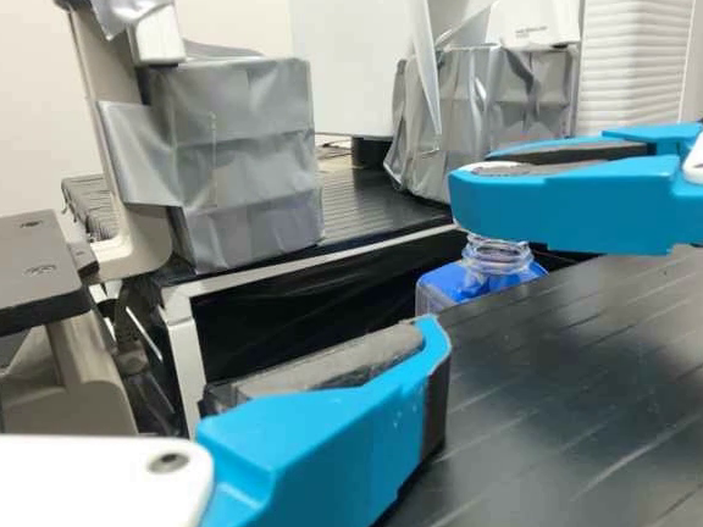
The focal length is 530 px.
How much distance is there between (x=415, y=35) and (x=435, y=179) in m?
0.122

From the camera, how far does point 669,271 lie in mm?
273

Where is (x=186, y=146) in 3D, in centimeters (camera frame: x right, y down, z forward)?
(-8.7, -6.1, 28.5)

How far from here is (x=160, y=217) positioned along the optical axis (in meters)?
0.301

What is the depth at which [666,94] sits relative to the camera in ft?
1.496

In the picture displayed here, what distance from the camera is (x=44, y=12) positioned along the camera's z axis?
32.75 inches

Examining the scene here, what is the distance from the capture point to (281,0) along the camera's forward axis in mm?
984

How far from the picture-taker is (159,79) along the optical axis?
10.81 inches

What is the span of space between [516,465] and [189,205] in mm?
215

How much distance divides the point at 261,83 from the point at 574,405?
0.229 metres

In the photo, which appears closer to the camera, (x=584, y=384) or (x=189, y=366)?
(x=584, y=384)

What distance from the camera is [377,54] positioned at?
21.06 inches

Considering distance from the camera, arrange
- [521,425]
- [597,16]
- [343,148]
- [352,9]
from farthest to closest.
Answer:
[343,148] → [352,9] → [597,16] → [521,425]

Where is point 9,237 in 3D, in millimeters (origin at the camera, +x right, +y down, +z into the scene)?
(-197, -15, 315)

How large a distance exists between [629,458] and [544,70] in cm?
30.2

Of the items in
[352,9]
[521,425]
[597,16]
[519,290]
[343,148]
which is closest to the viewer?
[521,425]

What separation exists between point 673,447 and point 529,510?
5.1 cm

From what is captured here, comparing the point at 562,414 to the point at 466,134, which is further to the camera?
the point at 466,134

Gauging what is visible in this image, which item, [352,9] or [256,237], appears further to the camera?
[352,9]

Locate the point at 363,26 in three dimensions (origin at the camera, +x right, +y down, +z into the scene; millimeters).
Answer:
(12, -239, 541)

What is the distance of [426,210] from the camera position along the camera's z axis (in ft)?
1.386

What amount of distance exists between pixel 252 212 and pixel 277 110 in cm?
6.0

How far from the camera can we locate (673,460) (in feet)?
0.477
